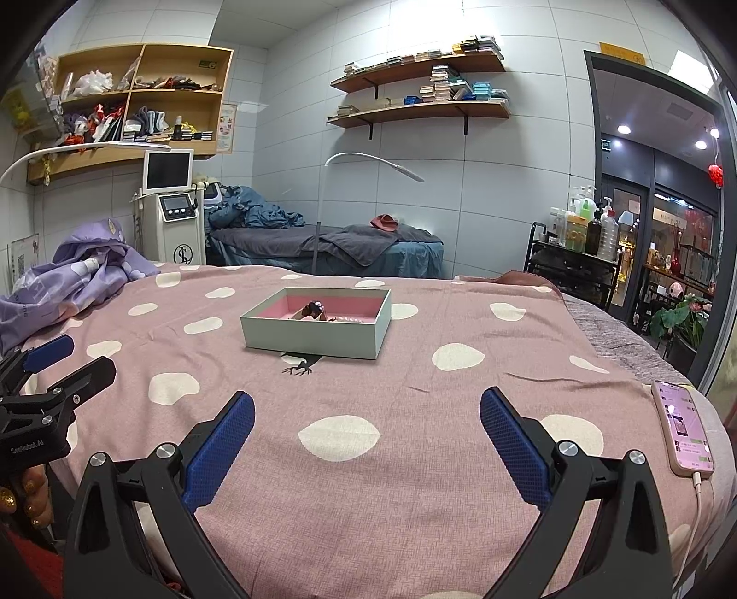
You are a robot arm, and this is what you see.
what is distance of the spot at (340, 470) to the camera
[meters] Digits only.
0.18
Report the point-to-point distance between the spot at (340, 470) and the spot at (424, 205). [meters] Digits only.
1.65
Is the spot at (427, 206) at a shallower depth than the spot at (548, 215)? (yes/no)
no
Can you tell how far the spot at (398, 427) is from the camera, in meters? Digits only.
0.23
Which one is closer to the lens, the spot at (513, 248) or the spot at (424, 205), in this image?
spot at (513, 248)
